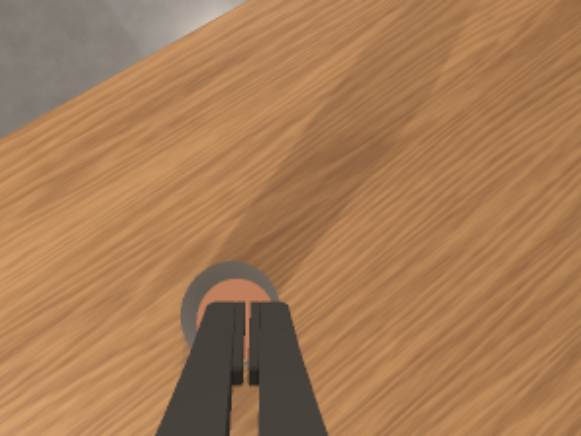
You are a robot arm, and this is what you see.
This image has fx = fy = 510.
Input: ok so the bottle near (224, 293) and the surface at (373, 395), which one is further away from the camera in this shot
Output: surface at (373, 395)
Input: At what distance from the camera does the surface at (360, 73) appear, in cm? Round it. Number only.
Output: 38
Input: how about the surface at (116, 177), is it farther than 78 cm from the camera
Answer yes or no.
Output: No.
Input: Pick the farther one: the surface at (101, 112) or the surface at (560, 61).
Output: surface at (560, 61)
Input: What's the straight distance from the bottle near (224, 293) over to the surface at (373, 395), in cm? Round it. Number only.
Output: 18
